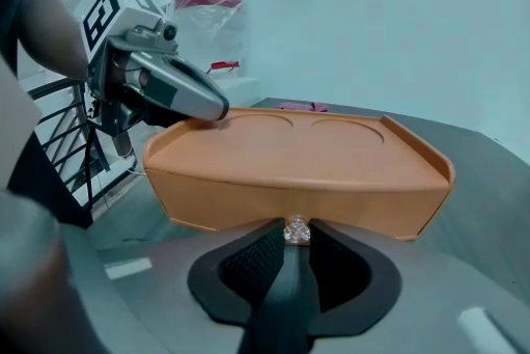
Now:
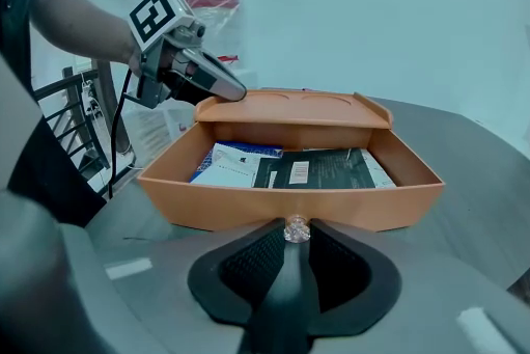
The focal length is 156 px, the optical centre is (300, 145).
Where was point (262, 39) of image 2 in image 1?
[268, 45]
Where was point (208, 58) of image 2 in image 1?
[178, 66]
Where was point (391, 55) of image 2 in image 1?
[410, 66]
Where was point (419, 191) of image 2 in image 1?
moved
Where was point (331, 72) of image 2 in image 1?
[343, 83]
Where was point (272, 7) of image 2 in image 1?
[279, 9]
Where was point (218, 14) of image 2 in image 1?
[216, 13]
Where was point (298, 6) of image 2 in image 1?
[308, 9]
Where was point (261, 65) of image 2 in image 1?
[266, 73]
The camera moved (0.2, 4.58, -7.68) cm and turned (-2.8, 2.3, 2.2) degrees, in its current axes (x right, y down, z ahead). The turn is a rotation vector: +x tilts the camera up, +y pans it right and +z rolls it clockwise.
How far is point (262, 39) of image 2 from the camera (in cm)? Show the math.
In image 1: (268, 45)
Lens distortion: too large to triangulate
Estimated depth ~ 62.5 cm
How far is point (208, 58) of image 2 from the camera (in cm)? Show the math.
In image 1: (178, 66)
Lens distortion: too large to triangulate
Estimated depth ~ 20.1 cm
